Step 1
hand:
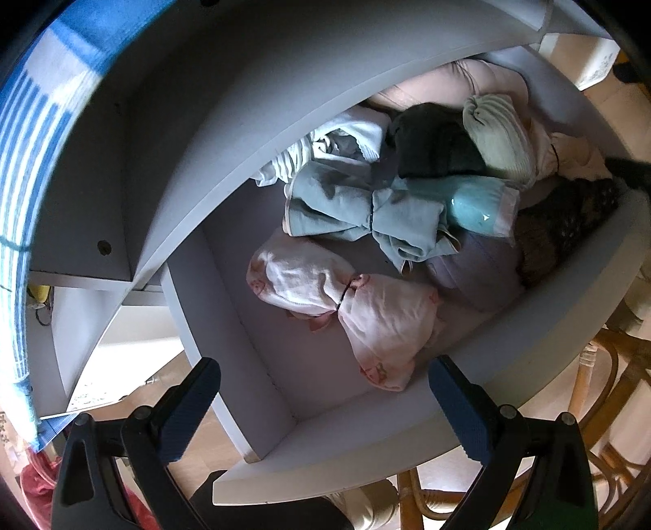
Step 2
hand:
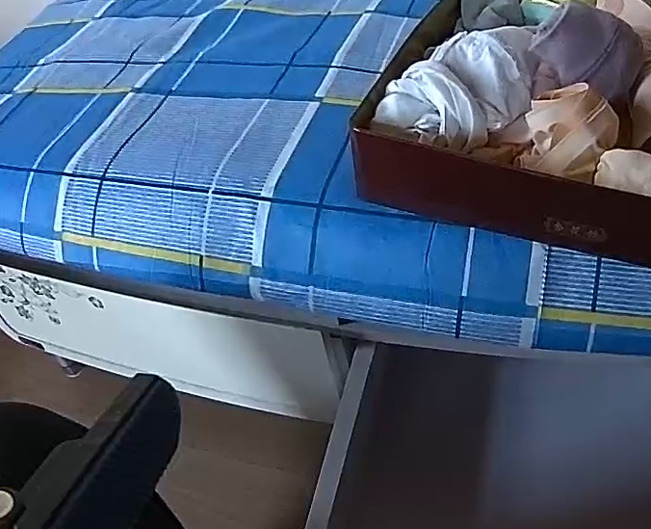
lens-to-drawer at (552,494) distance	0.47 m
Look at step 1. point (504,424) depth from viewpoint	0.05 m
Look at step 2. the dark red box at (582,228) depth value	0.31 m
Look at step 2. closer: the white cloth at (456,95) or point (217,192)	The white cloth at (456,95)
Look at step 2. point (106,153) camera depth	0.45 m
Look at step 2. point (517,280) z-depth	0.34 m
